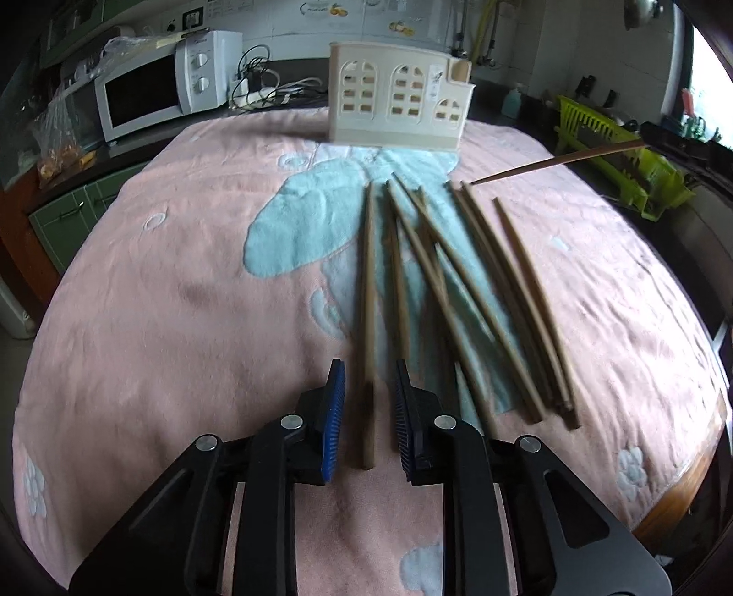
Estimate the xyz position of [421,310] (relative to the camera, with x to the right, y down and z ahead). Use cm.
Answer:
(3.2, 0.9, 16.9)

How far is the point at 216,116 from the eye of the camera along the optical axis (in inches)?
20.97

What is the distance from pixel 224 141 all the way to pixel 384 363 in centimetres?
40.5

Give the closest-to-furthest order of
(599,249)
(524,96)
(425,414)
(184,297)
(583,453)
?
(425,414)
(583,453)
(184,297)
(599,249)
(524,96)

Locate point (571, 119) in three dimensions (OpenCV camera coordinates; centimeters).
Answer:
(61.9, -54.3, 57.0)

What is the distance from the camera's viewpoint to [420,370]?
0.143 metres

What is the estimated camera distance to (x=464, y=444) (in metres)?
0.065

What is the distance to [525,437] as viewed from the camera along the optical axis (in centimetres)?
6.4

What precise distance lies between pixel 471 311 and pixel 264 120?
1.560 feet

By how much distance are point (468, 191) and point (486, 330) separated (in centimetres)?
16.0

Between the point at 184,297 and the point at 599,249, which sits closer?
the point at 184,297

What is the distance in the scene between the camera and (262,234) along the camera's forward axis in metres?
0.198

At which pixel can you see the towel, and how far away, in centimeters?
[160,297], 15.1 centimeters

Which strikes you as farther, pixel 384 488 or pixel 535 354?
pixel 535 354

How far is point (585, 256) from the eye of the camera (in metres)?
0.229

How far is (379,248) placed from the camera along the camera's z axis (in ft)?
0.659

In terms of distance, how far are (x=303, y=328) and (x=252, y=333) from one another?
0.029m

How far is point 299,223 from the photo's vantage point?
211mm
